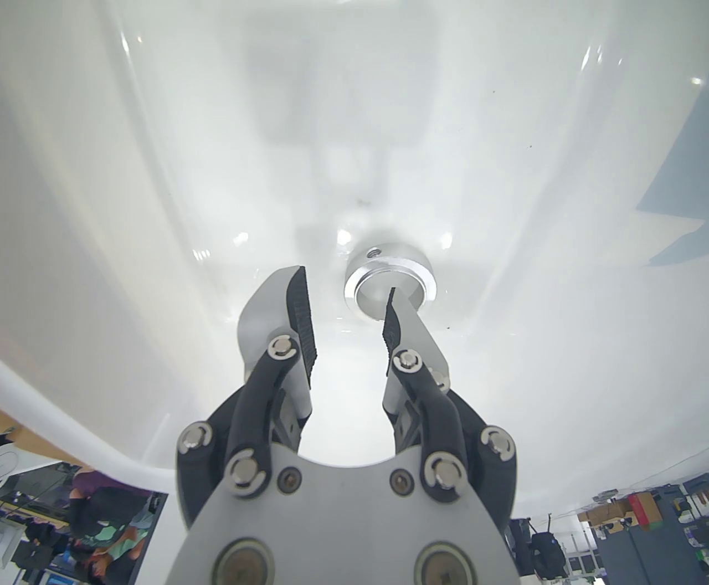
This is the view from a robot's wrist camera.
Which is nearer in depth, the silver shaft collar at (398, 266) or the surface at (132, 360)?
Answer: The silver shaft collar at (398, 266)
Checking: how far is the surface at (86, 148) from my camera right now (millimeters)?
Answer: 112 mm
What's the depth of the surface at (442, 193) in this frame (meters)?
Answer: 0.118 m
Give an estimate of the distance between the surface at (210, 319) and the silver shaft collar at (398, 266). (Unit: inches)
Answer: 5.2 in
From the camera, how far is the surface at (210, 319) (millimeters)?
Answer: 181 mm
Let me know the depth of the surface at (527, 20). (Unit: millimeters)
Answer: 78 mm
